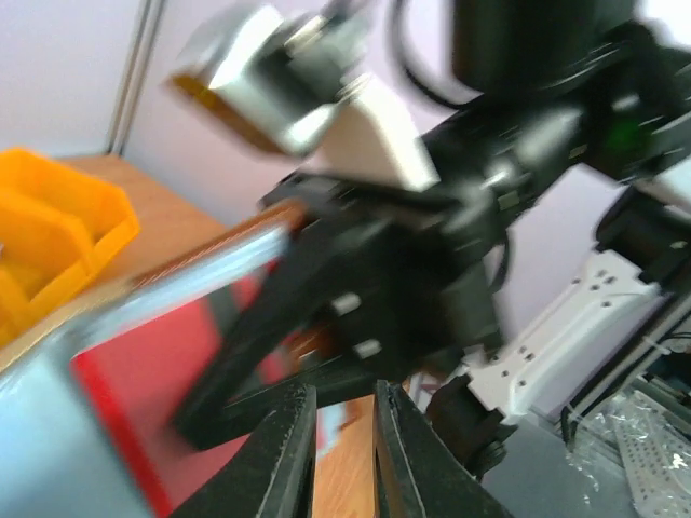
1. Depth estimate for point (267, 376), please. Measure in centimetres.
Somewhere near 13.9 centimetres.
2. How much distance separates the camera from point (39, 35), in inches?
Depth: 24.1 inches.
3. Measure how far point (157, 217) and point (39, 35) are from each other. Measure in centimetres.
It comes to 30.5 centimetres.
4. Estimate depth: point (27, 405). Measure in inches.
4.0 inches.
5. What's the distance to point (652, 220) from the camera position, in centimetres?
Point (652, 220) sits about 38.7 centimetres away.
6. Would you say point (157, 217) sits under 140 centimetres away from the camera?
Yes
